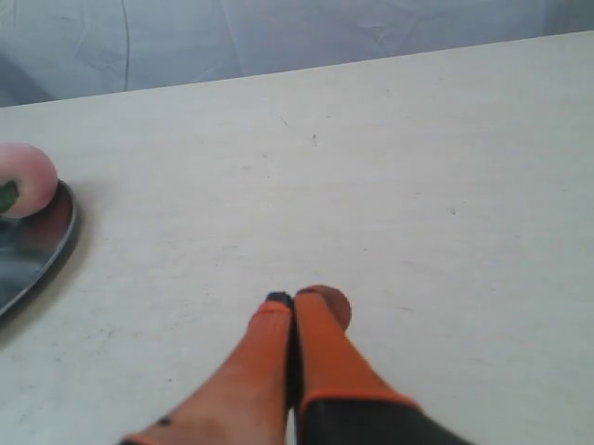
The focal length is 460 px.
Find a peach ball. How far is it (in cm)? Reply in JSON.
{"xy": [23, 179], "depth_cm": 45.3}
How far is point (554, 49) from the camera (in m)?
0.554
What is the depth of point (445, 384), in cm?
27.0
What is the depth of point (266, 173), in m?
0.468
